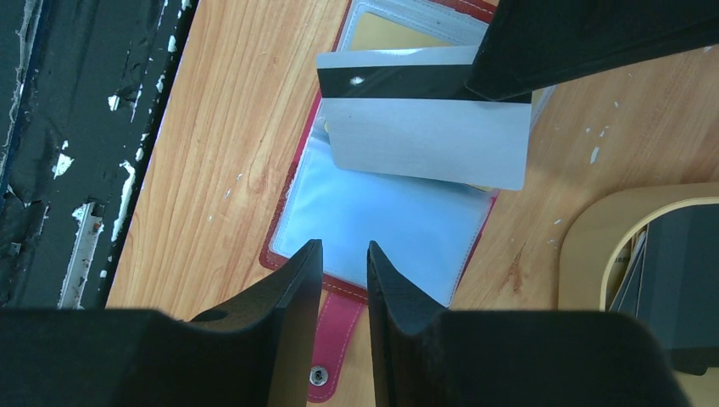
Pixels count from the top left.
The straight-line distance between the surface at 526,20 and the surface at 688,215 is fourteen centimetres.
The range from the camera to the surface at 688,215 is seventeen centimetres.
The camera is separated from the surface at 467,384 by three centimetres.
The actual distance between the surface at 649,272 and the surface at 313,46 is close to twenty centimetres.
